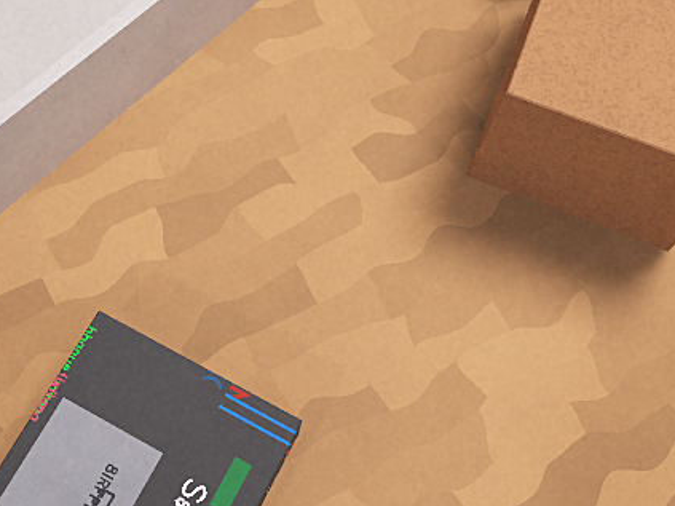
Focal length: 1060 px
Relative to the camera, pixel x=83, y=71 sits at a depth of 0.51 m.
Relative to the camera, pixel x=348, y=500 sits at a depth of 0.51 m.
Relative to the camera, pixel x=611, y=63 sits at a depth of 0.51 m.
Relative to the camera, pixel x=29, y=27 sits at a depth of 0.59 m.
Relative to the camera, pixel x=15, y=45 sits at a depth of 0.58 m.
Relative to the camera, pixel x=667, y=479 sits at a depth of 0.53 m.
